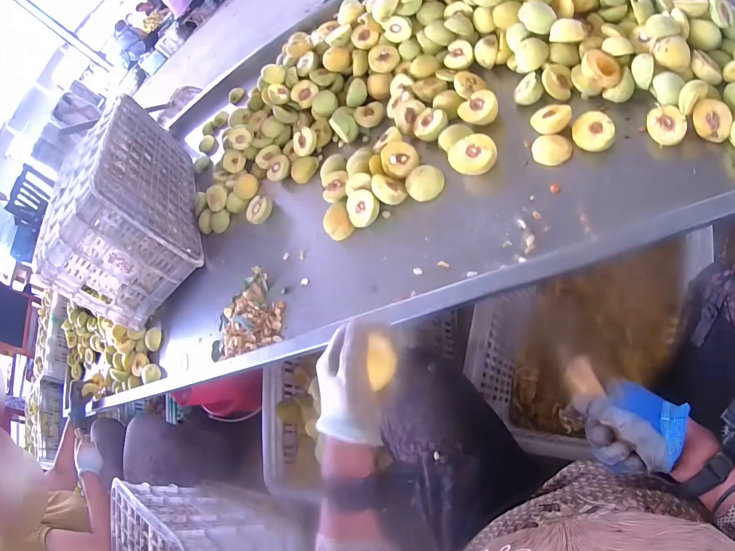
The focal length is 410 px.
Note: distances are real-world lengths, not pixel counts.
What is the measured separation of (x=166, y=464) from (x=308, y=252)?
2.108 ft

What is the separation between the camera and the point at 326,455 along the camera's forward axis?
374 mm

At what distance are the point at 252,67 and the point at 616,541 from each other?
1524mm

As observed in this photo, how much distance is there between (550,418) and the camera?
682 millimetres

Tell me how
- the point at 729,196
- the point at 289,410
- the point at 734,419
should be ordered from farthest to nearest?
the point at 289,410
the point at 729,196
the point at 734,419

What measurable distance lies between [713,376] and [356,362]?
1.176 ft

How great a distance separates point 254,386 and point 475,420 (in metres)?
0.696

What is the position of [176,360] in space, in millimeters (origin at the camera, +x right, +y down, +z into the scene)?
(-447, 186, 845)

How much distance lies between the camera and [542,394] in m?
0.713

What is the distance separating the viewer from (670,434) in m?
0.258

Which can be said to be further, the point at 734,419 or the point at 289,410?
the point at 289,410

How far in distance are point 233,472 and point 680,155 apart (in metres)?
1.134

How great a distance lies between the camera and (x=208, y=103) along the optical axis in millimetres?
1316

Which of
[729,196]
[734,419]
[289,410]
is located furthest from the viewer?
[289,410]

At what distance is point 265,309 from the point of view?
0.704 meters

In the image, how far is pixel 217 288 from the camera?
0.833m

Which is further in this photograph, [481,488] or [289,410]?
[289,410]

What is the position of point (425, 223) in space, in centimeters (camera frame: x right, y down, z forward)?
(8.6, -7.8, 59.6)

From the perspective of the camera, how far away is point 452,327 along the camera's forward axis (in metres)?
0.906

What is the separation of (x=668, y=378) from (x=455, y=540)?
0.310 meters

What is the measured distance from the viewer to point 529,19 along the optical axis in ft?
1.676

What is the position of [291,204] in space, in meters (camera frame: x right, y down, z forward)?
(-0.153, -0.140, 0.790)
